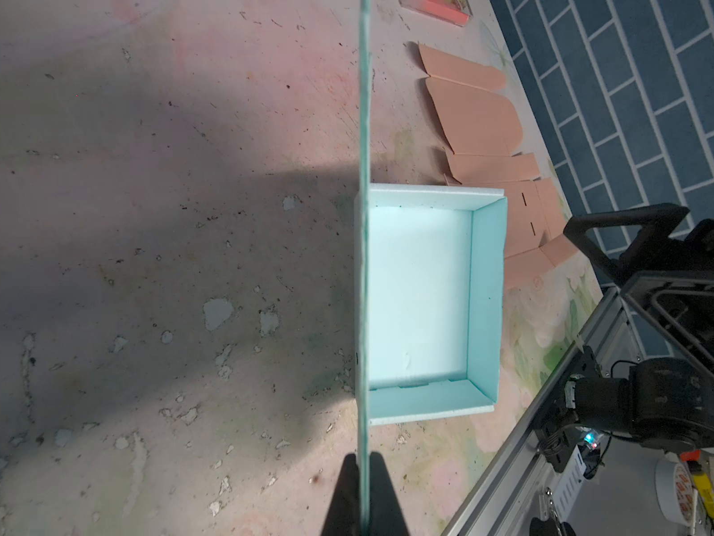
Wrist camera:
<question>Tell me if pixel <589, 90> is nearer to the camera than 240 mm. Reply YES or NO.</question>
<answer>NO.</answer>
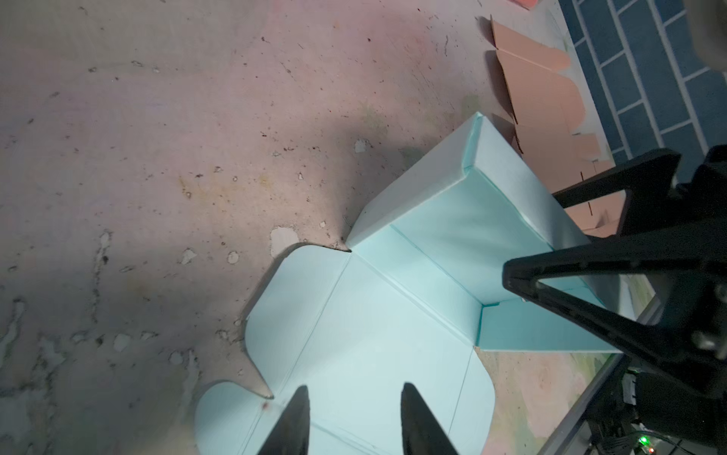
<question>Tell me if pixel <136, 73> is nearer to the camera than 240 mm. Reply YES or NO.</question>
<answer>YES.</answer>
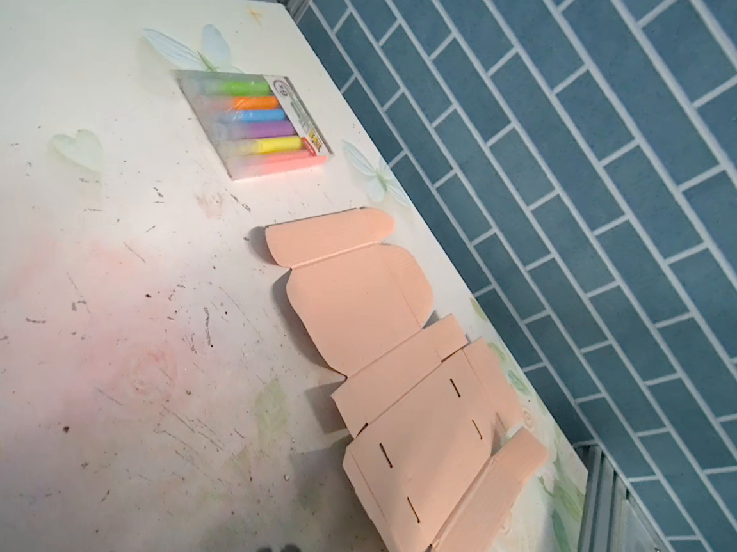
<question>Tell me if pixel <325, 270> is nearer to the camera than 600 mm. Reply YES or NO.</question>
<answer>YES.</answer>
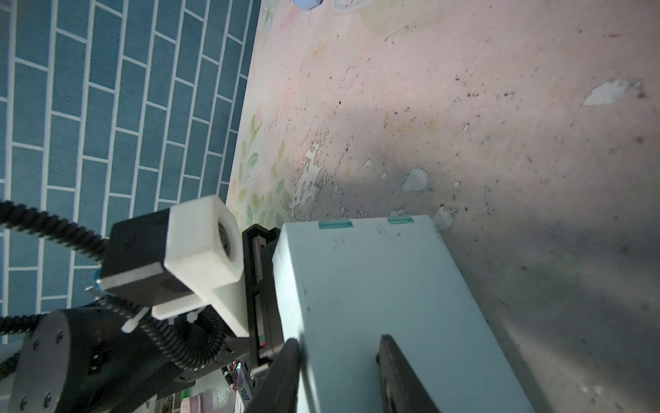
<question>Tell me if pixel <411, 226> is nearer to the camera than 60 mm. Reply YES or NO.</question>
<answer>NO.</answer>
